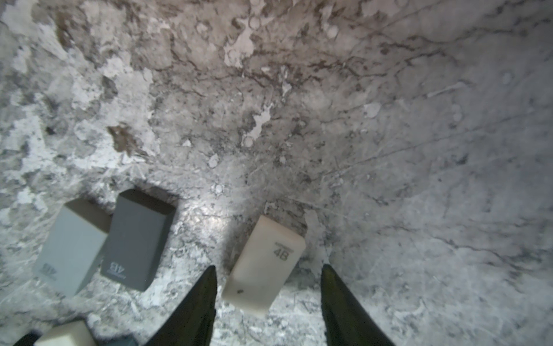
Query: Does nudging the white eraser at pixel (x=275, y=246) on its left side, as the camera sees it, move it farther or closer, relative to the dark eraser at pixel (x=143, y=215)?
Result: farther
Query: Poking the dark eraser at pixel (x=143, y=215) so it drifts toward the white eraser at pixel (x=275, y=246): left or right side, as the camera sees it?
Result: left
